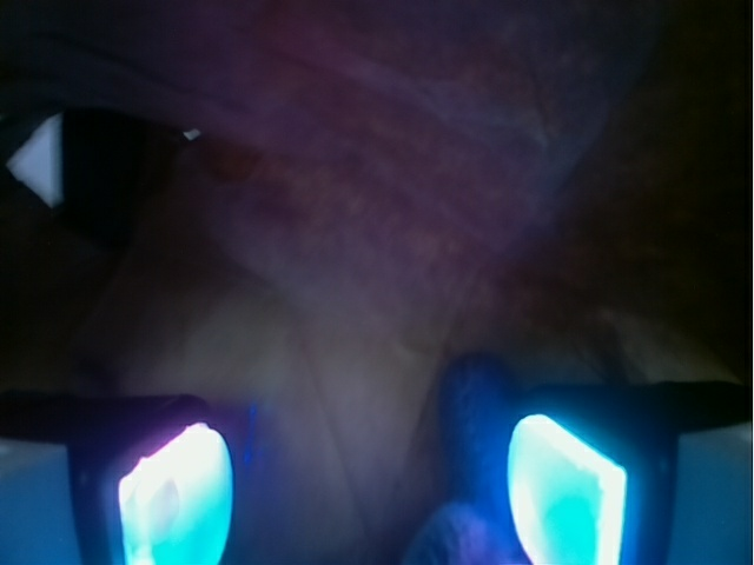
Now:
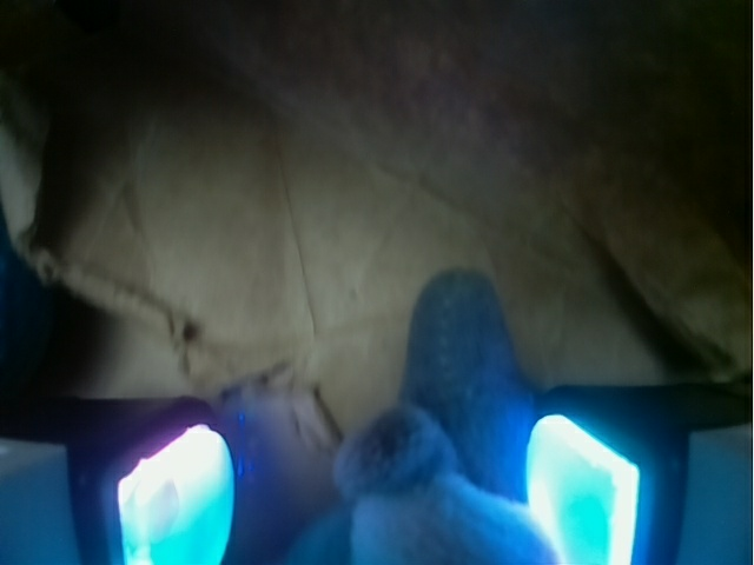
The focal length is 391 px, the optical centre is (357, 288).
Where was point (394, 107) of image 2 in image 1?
[408, 288]
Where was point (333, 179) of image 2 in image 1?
[361, 362]
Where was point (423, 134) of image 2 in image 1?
[439, 308]
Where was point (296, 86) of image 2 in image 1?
[314, 279]
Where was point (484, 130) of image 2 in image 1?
[495, 298]
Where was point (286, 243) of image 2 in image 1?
[328, 436]
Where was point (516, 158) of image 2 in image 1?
[528, 319]
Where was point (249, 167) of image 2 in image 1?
[280, 364]
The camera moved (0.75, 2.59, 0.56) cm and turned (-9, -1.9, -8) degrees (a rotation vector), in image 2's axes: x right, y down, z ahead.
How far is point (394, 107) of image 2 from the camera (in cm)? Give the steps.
Match in image 1: (408, 288)
Lens distortion: small
Corrected for the turn = (408, 288) rotated by (9, 1.9, 8) degrees = (426, 234)
Parallax in y = 234 − 107 = 127 px
Pixels from centre = 234 − 288 = -54 px
Depth = (focal length × move down − pixels from centre × move ahead) / parallax = (391 × 2.59 − (-54) × 0.56) / 127 = (1012.69 − (-30.24)) / 127 = 1042.93 / 127 = 8.2 cm
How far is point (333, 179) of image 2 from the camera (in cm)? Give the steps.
Match in image 1: (361, 362)
Lens distortion: small
Corrected for the turn = (361, 362) rotated by (9, 1.9, 8) degrees = (368, 301)
Parallax in y = 301 − 179 = 122 px
Pixels from centre = 301 − 288 = 13 px
Depth = (focal length × move down − pixels from centre × move ahead) / parallax = (391 × 2.59 − 13 × 0.56) / 122 = (1012.69 − 7.28) / 122 = 1005.41 / 122 = 8.2 cm
